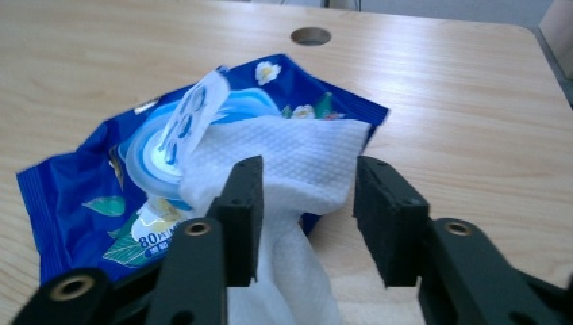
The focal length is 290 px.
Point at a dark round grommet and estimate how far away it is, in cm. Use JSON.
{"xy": [308, 37], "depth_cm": 35.4}
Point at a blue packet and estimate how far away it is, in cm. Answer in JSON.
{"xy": [87, 202], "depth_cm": 17.2}
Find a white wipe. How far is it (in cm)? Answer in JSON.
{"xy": [308, 149], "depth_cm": 16.3}
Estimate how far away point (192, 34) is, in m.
0.369
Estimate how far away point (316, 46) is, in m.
0.338
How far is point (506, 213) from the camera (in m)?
0.190
